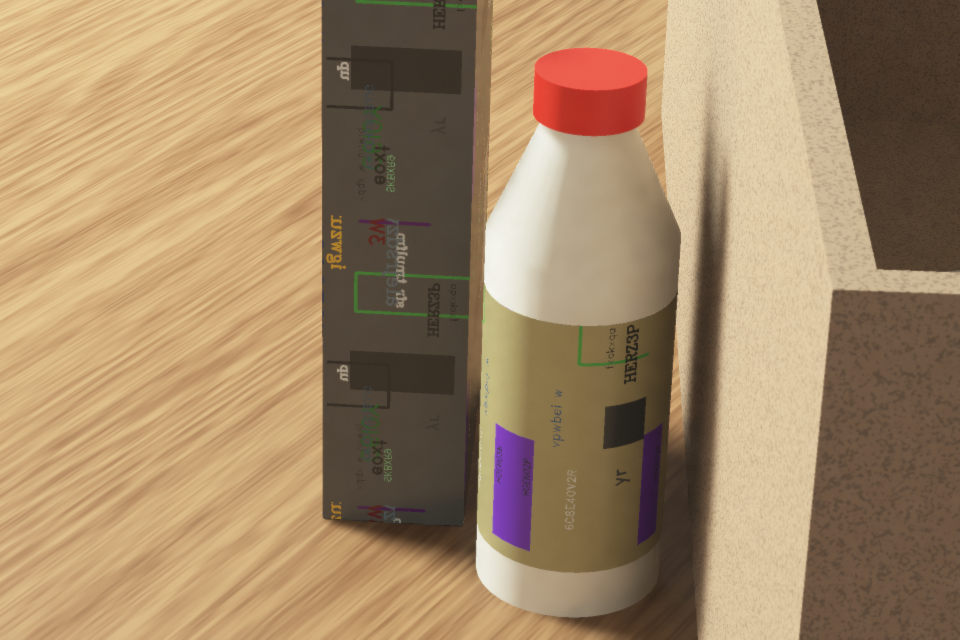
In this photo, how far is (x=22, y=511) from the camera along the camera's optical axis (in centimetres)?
79.1

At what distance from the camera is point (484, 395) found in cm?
73.7

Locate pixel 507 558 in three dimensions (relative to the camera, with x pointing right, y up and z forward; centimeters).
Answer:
(0.8, -6.7, 74.7)

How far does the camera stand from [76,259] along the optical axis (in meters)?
0.943

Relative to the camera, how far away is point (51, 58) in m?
1.112

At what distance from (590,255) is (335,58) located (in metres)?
0.091

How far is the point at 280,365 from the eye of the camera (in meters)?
0.876

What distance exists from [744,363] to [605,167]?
0.099 meters

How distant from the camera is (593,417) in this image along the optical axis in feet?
2.356

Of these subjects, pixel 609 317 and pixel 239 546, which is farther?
pixel 239 546

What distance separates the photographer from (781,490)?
51.7cm

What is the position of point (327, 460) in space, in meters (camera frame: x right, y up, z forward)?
(-0.045, -0.041, 0.781)

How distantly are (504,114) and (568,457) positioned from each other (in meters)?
0.367

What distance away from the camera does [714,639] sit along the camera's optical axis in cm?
67.8

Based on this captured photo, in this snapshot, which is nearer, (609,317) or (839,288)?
(839,288)

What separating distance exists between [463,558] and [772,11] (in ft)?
0.816

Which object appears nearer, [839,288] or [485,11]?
[839,288]
